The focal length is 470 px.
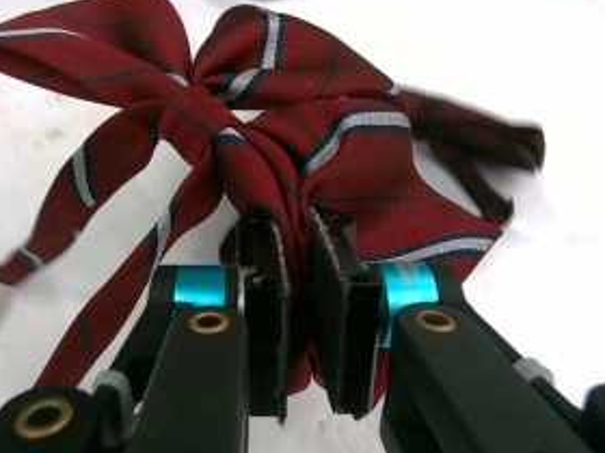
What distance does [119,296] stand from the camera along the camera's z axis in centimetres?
13.2

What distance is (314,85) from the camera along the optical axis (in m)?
0.13

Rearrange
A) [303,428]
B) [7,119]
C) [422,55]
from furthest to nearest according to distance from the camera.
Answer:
1. [422,55]
2. [7,119]
3. [303,428]

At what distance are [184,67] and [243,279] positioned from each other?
75 millimetres

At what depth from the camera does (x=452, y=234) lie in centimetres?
13.6

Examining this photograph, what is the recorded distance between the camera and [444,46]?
0.921ft

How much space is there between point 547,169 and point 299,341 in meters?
0.17

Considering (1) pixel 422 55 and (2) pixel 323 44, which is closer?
(2) pixel 323 44

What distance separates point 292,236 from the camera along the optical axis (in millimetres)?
100

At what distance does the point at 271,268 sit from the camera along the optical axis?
0.275 feet

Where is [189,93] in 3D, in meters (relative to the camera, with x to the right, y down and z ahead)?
(-0.030, -0.035, 0.121)

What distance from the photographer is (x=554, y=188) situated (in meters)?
0.22

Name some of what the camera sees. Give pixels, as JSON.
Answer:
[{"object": "bow tie", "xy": [273, 134]}]

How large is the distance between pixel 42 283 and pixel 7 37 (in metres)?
0.10

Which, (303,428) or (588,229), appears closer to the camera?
(303,428)

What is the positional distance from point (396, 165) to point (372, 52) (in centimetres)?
16.8

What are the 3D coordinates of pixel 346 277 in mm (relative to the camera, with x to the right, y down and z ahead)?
(7, 8, 79)

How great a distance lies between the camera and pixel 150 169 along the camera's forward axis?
0.706 feet
